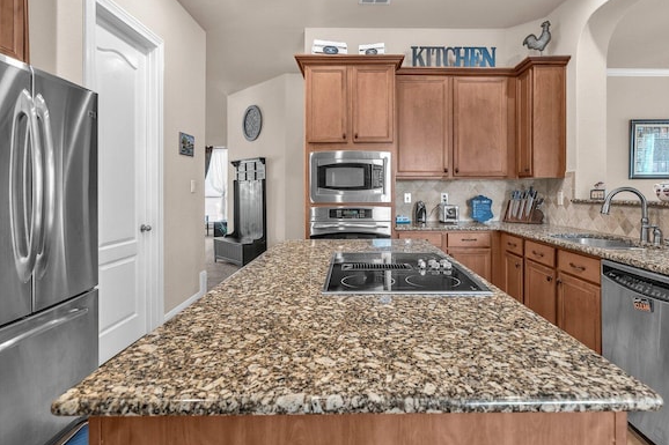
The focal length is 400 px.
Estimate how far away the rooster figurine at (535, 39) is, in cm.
367.2
